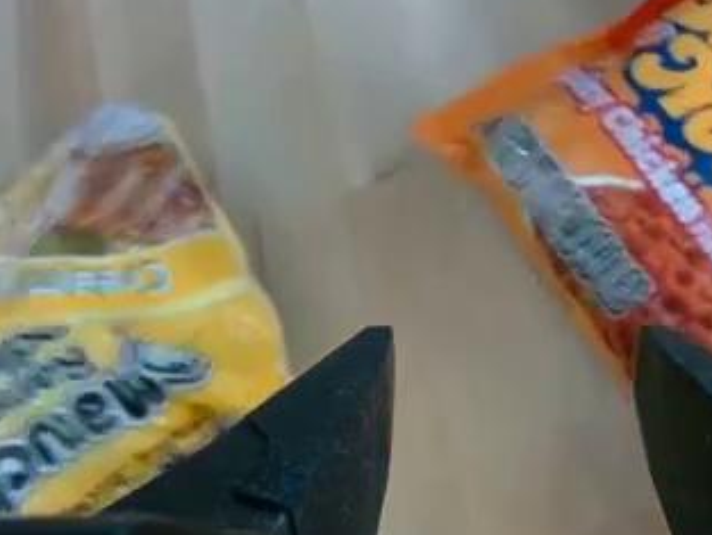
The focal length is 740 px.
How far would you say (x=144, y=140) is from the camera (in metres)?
0.222

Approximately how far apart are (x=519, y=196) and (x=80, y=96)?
0.192 metres

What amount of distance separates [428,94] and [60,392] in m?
0.140

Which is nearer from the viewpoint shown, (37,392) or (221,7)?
(37,392)

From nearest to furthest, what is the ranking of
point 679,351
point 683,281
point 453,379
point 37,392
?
point 679,351 → point 683,281 → point 37,392 → point 453,379

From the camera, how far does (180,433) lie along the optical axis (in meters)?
0.195

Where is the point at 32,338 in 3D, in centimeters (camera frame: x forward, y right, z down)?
(19.4, -7.7, 1.7)

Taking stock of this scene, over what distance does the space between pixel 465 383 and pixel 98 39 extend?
0.663 ft

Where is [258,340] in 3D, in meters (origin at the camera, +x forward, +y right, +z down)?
(0.199, -0.024, 0.019)

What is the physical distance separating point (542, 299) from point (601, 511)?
60 millimetres

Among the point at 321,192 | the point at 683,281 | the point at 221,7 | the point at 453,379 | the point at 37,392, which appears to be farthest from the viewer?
the point at 221,7

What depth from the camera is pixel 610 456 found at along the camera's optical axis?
0.642ft

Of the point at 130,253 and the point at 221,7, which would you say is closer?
the point at 130,253

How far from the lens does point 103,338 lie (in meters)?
0.195

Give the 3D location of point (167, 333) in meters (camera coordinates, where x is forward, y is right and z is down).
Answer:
(0.197, -0.046, 0.016)

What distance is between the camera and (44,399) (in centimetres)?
19.0

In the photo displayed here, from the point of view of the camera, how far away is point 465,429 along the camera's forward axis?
213 millimetres

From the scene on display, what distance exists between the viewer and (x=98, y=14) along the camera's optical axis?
0.312 meters

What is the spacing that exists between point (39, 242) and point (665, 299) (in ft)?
0.520

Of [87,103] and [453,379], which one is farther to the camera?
[87,103]

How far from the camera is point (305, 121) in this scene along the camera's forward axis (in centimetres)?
26.1

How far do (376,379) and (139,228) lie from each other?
0.137 m

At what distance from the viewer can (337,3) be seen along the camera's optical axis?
0.889ft
